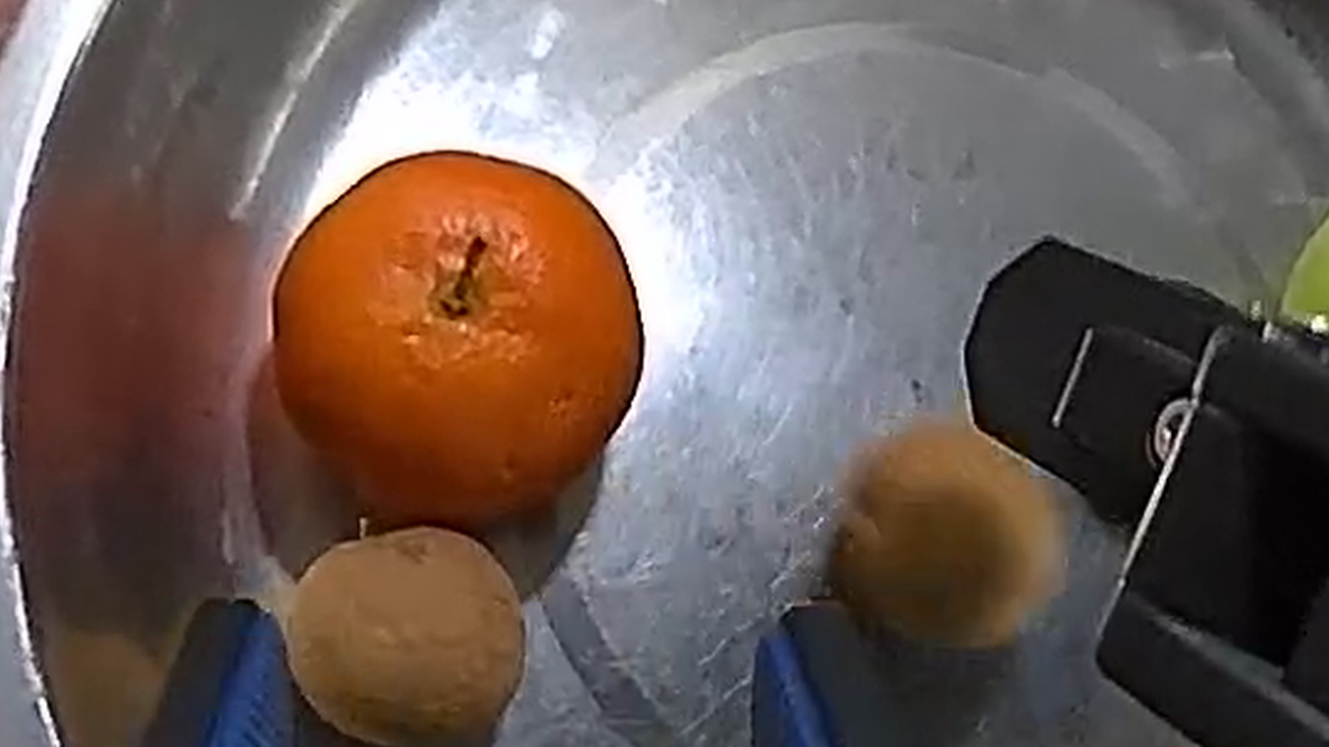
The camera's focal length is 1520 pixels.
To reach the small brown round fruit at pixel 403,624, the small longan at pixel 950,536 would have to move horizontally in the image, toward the left.
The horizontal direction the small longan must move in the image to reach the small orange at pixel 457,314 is left.
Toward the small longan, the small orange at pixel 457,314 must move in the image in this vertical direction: down.
